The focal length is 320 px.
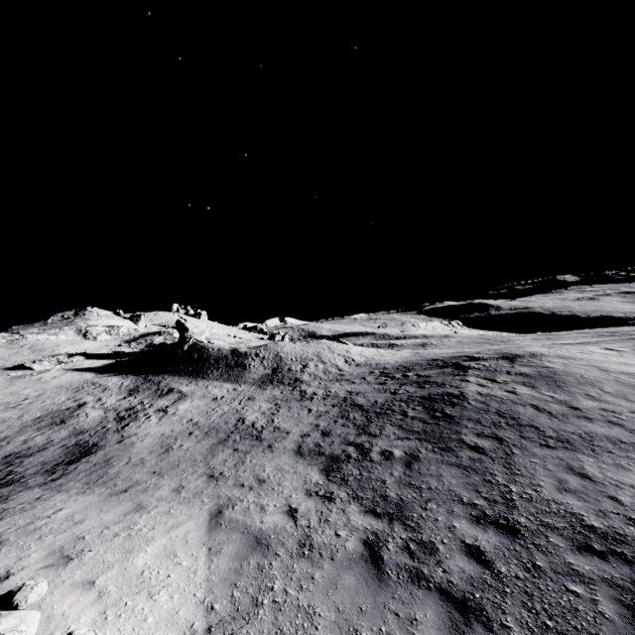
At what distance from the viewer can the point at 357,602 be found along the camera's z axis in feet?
17.6

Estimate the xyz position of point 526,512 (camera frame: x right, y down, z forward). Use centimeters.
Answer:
(453, 423, 688)

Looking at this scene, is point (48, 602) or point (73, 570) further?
point (73, 570)

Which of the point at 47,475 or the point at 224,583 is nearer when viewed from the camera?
the point at 224,583

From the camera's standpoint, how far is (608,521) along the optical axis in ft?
21.0

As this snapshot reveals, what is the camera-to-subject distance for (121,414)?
823 inches

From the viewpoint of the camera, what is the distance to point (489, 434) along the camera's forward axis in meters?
10.5

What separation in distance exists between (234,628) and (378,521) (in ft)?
11.5

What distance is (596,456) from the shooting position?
865 cm

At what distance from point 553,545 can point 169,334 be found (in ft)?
163

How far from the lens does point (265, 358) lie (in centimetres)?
3047

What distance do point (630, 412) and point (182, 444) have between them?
57.0 ft

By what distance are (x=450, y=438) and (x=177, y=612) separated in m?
8.70

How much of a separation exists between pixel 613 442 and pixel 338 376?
17.4m

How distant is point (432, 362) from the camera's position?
926 inches

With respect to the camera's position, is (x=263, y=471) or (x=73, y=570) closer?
(x=73, y=570)

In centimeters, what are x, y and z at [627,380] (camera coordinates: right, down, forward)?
(1376, 280, 1409)

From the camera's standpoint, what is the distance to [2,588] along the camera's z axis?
5.94m

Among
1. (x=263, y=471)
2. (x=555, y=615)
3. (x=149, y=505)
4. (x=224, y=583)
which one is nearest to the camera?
(x=555, y=615)

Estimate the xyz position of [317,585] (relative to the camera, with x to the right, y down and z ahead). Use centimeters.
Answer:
(1, 489, 578)

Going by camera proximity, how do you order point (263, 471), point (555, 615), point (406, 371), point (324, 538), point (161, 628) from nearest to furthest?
point (555, 615) → point (161, 628) → point (324, 538) → point (263, 471) → point (406, 371)

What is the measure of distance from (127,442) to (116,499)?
6709 millimetres

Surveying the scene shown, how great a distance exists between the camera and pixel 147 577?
6.11 meters
